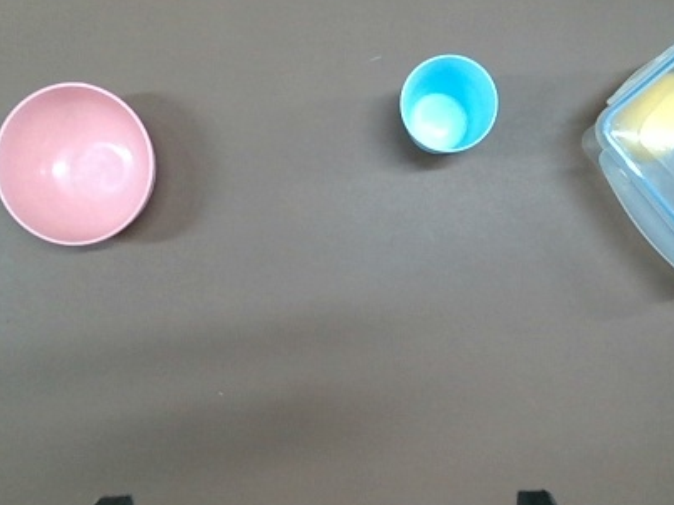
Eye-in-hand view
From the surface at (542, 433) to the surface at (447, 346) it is 120mm.
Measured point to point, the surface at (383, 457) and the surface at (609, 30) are 441mm apart.
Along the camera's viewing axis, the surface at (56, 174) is 585mm out.
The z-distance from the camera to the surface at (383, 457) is 591mm.
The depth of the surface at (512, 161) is 583mm.
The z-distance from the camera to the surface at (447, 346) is 587mm.
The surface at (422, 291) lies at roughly 588mm from the camera.
